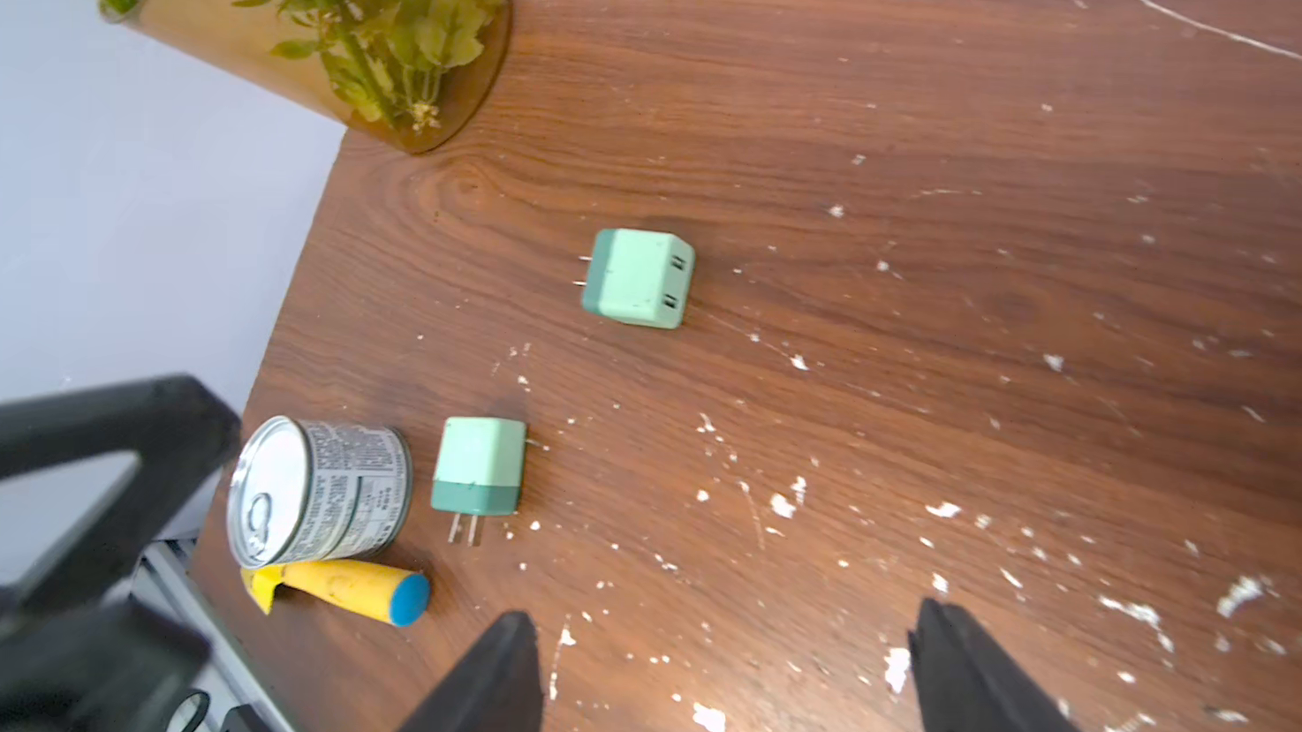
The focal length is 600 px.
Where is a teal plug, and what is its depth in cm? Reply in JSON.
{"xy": [642, 261], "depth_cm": 30.0}
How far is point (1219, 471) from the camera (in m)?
0.19
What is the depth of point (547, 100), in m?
0.42
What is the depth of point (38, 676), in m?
0.07
